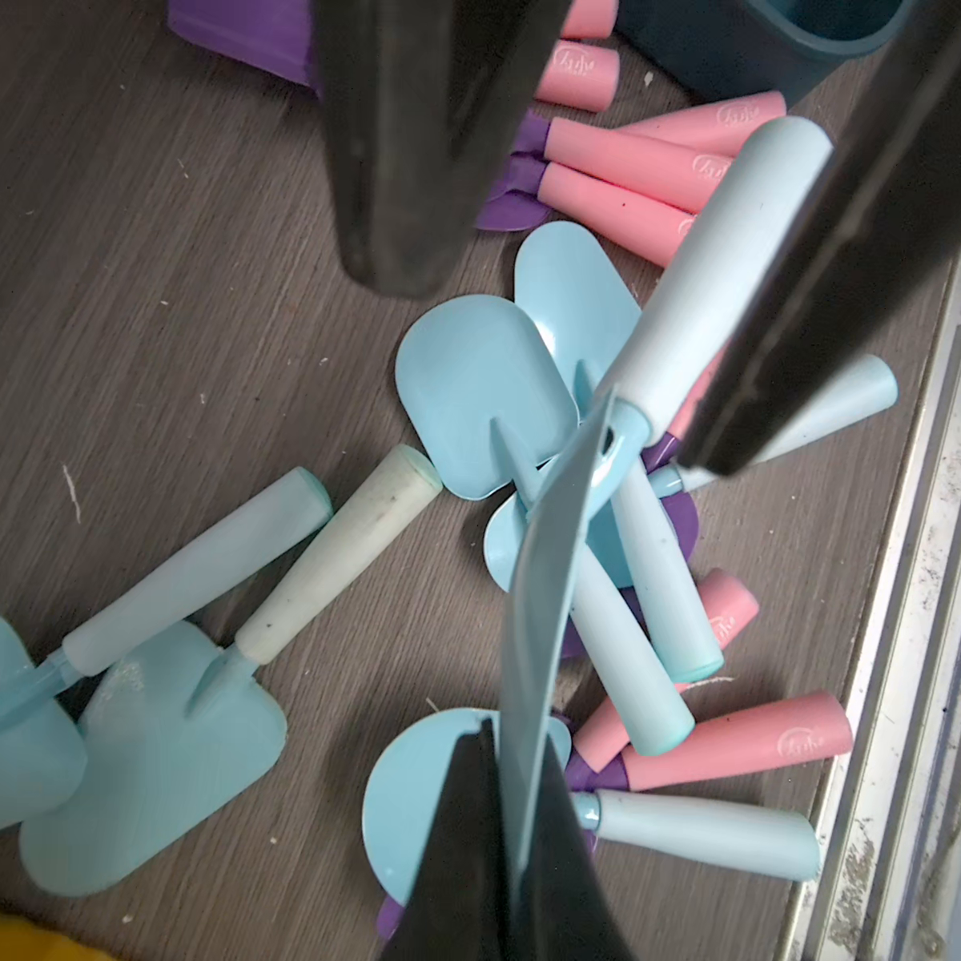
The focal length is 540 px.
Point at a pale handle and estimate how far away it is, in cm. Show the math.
Location: (400, 488)
Opposite edges: (240, 652), (427, 459)
Apparent size = sqrt((427 - 240)**2 + (652 - 459)**2) = 269 px
Physical size ~ 10.3 cm
Distance = focal length * physical size / apparent size = 540 * 10.3 / 269 = 20.7 cm
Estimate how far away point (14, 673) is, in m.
0.189
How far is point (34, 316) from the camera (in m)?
0.224
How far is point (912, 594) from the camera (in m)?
0.293
